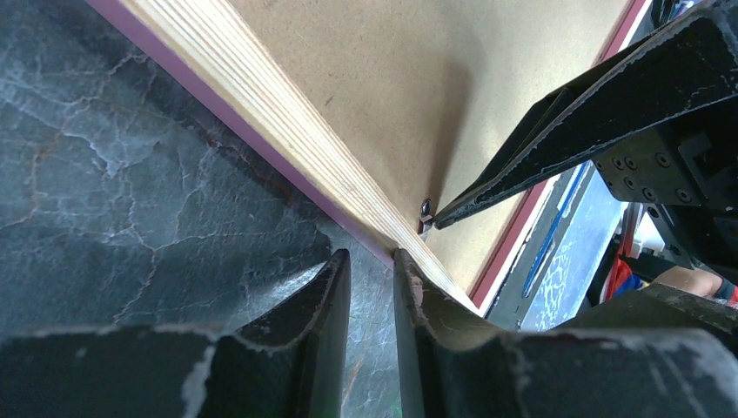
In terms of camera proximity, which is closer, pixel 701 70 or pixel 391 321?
pixel 701 70

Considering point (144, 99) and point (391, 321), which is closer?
point (144, 99)

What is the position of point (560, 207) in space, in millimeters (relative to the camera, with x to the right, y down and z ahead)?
(197, -3, 396)

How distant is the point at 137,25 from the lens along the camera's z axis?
0.236 feet

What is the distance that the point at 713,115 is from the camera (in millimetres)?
117

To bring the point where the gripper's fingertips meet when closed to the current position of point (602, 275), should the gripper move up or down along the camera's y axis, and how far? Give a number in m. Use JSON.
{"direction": "down", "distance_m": 0.152}

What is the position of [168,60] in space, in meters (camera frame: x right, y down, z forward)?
(-0.044, -0.032, 0.079)

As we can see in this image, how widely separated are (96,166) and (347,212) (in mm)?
66

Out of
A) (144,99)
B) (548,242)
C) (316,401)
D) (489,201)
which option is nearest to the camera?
(316,401)

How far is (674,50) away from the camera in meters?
0.091

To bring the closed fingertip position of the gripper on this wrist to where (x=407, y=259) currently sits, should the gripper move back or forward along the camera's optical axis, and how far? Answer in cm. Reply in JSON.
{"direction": "back", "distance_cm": 2.1}

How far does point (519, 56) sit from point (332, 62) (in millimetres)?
127

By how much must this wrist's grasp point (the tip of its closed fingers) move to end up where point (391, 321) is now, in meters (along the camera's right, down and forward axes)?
(0.011, 0.043, 0.058)

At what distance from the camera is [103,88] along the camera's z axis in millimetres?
79

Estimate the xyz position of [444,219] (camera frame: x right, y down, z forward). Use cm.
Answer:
(3.1, 0.4, 16.7)

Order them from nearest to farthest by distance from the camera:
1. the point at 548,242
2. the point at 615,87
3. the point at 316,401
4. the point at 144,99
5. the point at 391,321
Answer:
the point at 316,401, the point at 144,99, the point at 615,87, the point at 391,321, the point at 548,242

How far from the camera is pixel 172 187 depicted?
0.096 meters

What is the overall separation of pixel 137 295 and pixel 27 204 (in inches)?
1.33

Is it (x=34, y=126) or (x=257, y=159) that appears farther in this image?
(x=257, y=159)

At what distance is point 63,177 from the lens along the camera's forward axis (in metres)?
0.079

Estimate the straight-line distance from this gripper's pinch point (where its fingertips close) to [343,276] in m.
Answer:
0.032

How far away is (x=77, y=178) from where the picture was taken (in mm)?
81

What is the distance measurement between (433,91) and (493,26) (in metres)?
0.049

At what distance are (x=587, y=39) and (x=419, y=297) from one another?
253 millimetres

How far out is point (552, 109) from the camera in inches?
5.79

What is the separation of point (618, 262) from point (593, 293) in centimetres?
17.9

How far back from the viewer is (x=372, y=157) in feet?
0.442
